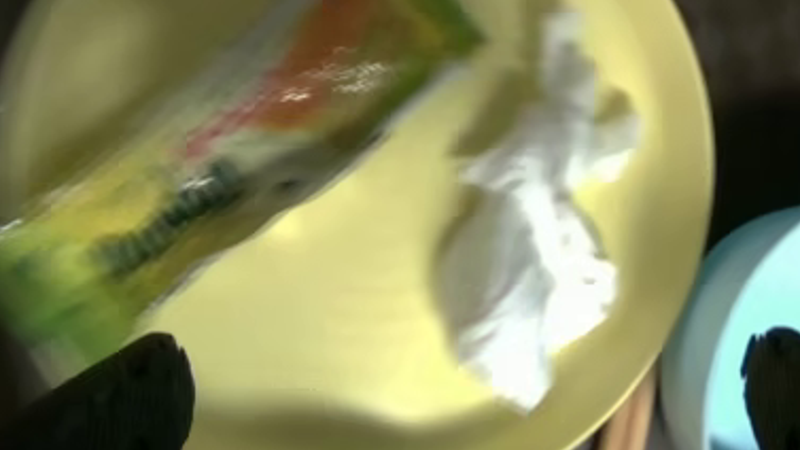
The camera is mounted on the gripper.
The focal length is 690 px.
Query: Left or right of the claw is the yellow plate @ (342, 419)? Use a full sentence.
Result: To grasp the yellow plate, the jaws have to slide left.
Query: To aim the TCP right at the yellow plate, is that up or down in the image? Use a full sentence.
Result: Going by the hand-eye camera, the hand must shift toward the yellow plate down.
Query: How far ahead of the fingertips, along the approach axis, is the yellow plate? Use a full sentence.
Result: Measured along the approach axis, the fingertips are short of the yellow plate by 2.5 inches.
